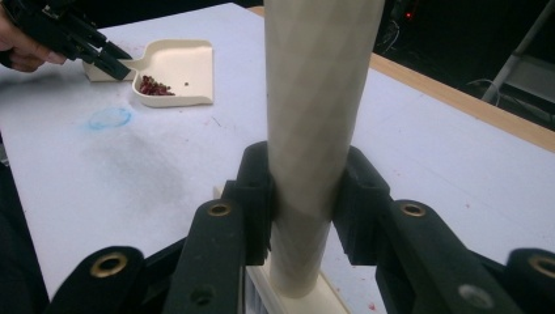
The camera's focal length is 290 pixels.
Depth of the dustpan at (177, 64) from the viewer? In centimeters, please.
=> 45.5
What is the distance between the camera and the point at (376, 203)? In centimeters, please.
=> 7.6
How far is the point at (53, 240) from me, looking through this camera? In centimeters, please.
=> 23.4
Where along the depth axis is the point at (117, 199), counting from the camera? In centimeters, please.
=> 26.6
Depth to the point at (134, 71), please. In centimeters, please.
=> 42.3
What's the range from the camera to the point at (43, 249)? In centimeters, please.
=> 22.8
